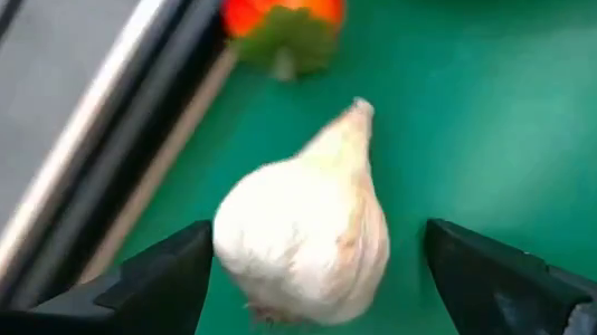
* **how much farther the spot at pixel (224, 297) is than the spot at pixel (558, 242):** 2.2 cm
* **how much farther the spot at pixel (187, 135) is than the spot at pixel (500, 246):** 5.0 cm
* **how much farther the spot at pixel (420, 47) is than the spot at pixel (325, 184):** 2.9 cm
